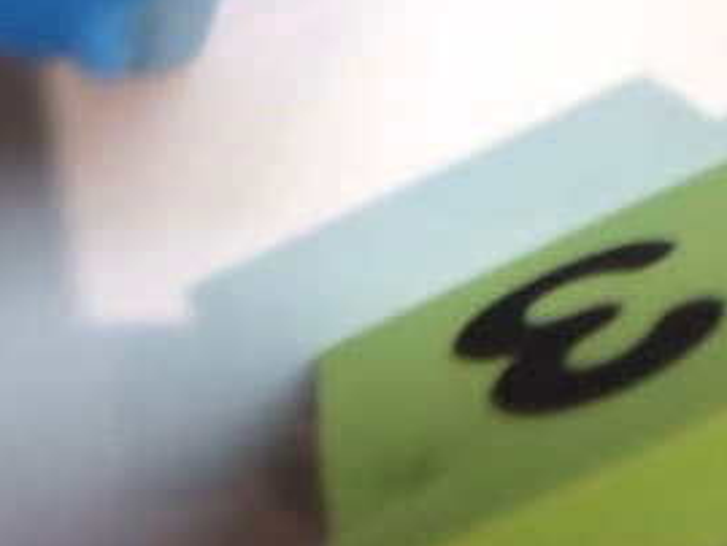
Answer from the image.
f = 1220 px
[request] How far back from the lens is point <287, 195> (mm)? A rough figure will do. Number only.
[reply] 122
[request] What distance is point <87, 533> from the camera at (mm)? A rough figure will do. Number only.
[reply] 129
[request] Say the depth of point <68, 4>. Report lengths in mm. A rough figure will do. Number only.
[reply] 68
[request] Please report the distance between the lens and point <298, 452>. Report lengths in mm. A rough figure will do. Number only.
[reply] 128
[request] Please give distance of point <258, 160> from point <287, 195>. Report lengths in mm. A rough figure will do. Number only.
[reply] 5
[request] Give me the depth of point <341, 174>. Report lengths in mm. A rough figure will do. Number only.
[reply] 122
